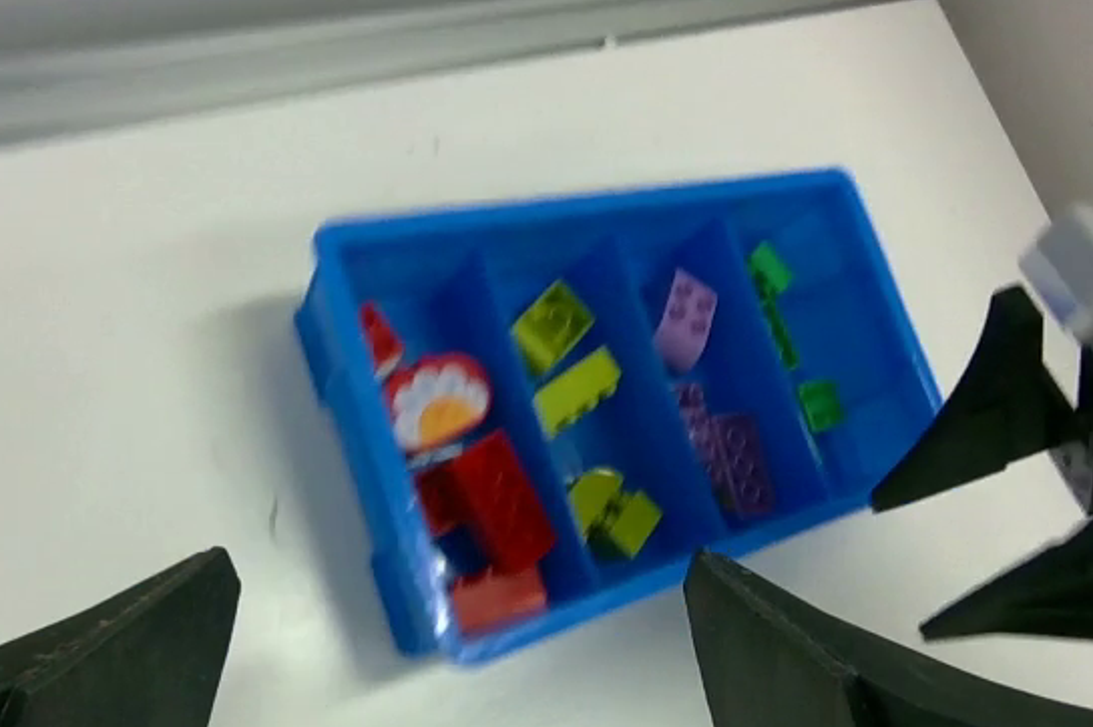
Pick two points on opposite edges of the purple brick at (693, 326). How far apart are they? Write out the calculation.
True size ≈ 3.0 cm
Edges: (663, 316), (711, 332)
Size in pixels = √((711 - 663)² + (332 - 316)²) = 51 px
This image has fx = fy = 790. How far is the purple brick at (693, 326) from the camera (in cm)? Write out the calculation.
Depth = focal length × true size / size in pixels = 790 × 3.0 / 51 = 46.5 cm
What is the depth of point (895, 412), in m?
0.482
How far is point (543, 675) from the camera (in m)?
0.417
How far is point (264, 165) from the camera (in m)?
0.421
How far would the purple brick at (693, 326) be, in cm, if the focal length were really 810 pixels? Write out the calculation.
Depth = focal length × true size / size in pixels = 810 × 3.0 / 51 = 47.6 cm
